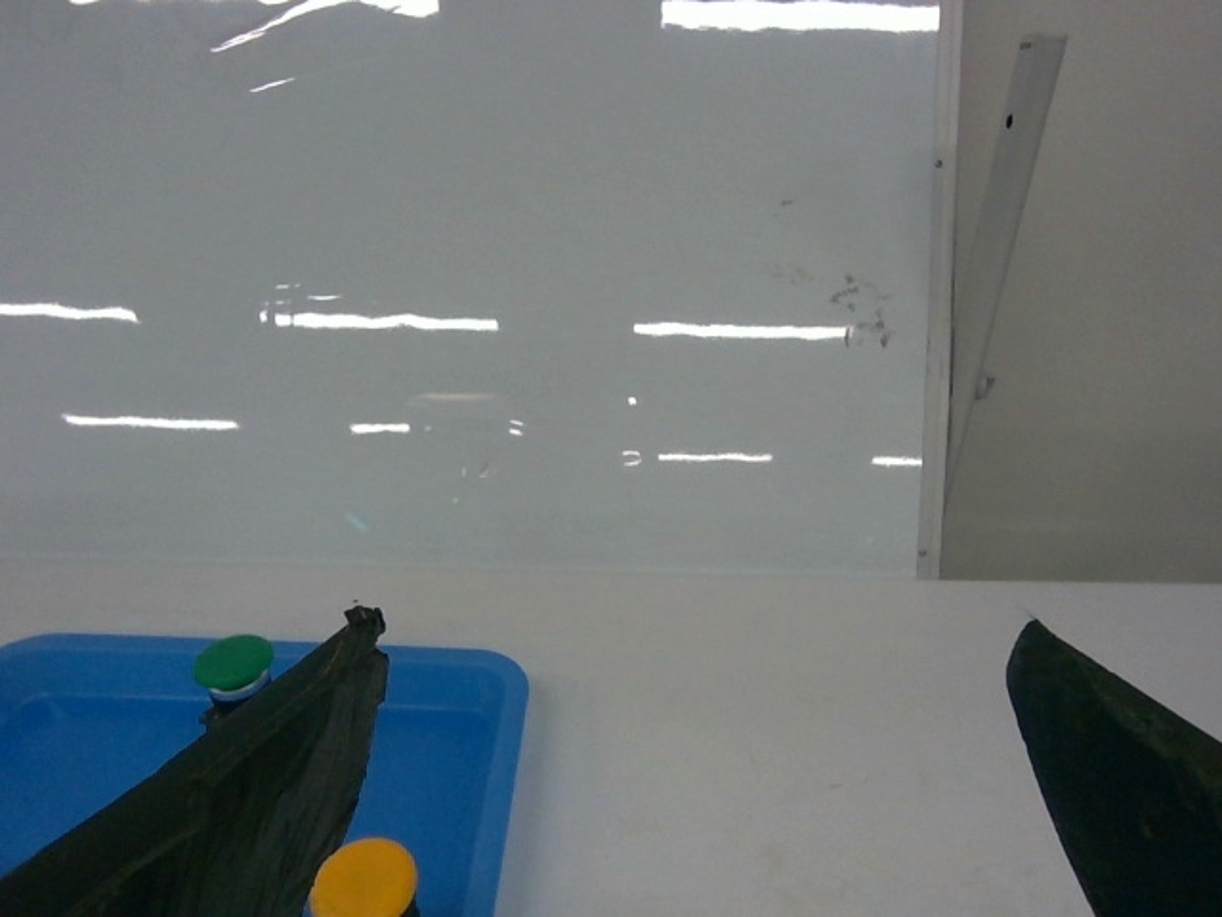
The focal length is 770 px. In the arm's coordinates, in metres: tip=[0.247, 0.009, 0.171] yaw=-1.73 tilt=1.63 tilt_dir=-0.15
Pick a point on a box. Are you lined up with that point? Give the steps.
Box: at (459, 765)
Going straight down, the gripper lands: below the picture
Offset right in the picture ≈ -0.099 m
Offset up in the picture ≈ 0.225 m
Picture right, in the arm's axes = (cos(yaw), sin(yaw)) = (cos(-1.73), sin(-1.73)) = (-0.159, -0.987)
Picture up, in the arm's axes = (-sin(yaw), cos(yaw)) = (0.987, -0.159)
Move = offset right · picture right + offset up · picture up = -0.099 · (-0.159, -0.987) + 0.225 · (0.987, -0.159) = (0.238, 0.062) m
Goal = tip + move = (0.247, 0.009) + (0.238, 0.062) = (0.485, 0.071) m
Length of the move = √(0.238² + 0.062²) = 0.246 m
Lined up (within 0.02 m)? 0.246 ≥ 0.02, so no
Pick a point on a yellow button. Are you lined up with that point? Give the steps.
Yellow button: at (363, 875)
Going straight down, the gripper lands: below the picture
Offset right in the picture ≈ -0.103 m
Offset up in the picture ≈ 0.104 m
Picture right, in the arm's axes = (cos(yaw), sin(yaw)) = (cos(-1.73), sin(-1.73)) = (-0.159, -0.987)
Picture up, in the arm's axes = (-sin(yaw), cos(yaw)) = (0.987, -0.159)
Move = offset right · picture right + offset up · picture up = -0.103 · (-0.159, -0.987) + 0.104 · (0.987, -0.159) = (0.119, 0.085) m
Goal = tip + move = (0.247, 0.009) + (0.119, 0.085) = (0.366, 0.094) m
Length of the move = √(0.119² + 0.085²) = 0.146 m
Lined up (within 0.02 m)? 0.146 ≥ 0.02, so no
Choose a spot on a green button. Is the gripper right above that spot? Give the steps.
Green button: at (233, 661)
Going straight down, the gripper lands: below the picture
Offset right in the picture ≈ -0.204 m
Offset up in the picture ≈ 0.215 m
Picture right, in the arm's axes = (cos(yaw), sin(yaw)) = (cos(-1.73), sin(-1.73)) = (-0.159, -0.987)
Picture up, in the arm's axes = (-sin(yaw), cos(yaw)) = (0.987, -0.159)
Move = offset right · picture right + offset up · picture up = -0.204 · (-0.159, -0.987) + 0.215 · (0.987, -0.159) = (0.245, 0.167) m
Goal = tip + move = (0.247, 0.009) + (0.245, 0.167) = (0.492, 0.176) m
Length of the move = √(0.245² + 0.167²) = 0.297 m
Lined up (within 0.02 m)? 0.297 ≥ 0.02, so no
